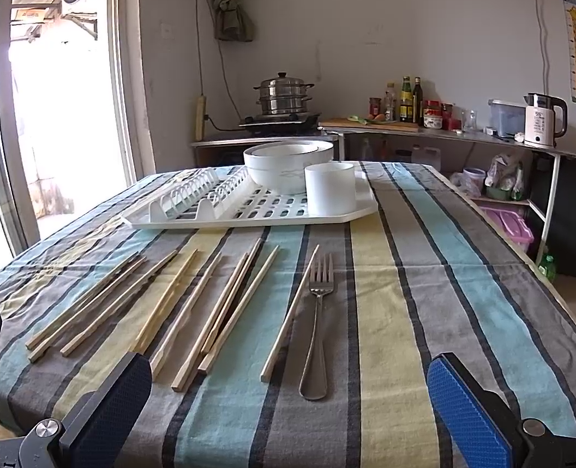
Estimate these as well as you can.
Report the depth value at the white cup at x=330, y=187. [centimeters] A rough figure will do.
43 centimeters
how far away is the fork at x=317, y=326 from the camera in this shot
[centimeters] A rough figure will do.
25 centimeters
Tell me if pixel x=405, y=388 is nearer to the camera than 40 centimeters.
yes
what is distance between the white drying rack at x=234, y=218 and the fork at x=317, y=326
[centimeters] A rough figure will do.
26 centimeters
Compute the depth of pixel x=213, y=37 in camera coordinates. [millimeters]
1623 millimeters
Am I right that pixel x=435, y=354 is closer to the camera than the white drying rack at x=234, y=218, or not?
yes
